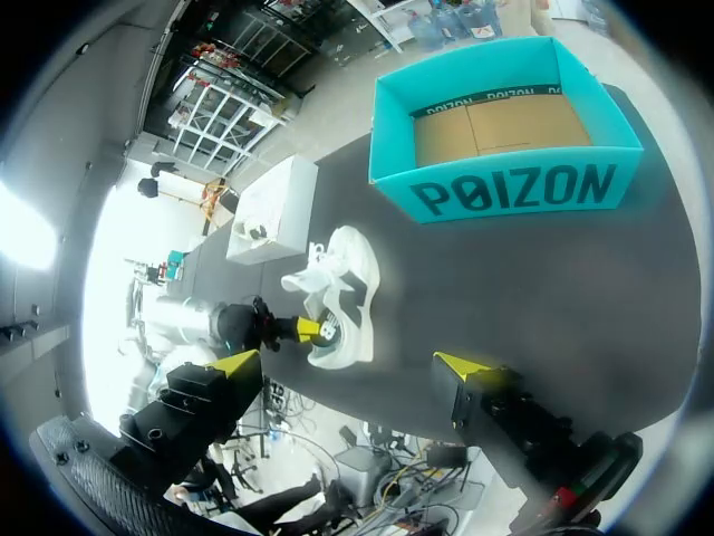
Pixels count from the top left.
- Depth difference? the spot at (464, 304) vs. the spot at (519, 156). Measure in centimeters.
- about 15.6 cm
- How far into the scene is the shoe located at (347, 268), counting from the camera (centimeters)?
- about 45.2 cm
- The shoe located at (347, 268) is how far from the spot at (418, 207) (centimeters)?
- about 17.7 cm
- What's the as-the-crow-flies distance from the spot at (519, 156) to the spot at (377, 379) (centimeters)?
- about 43.1 cm
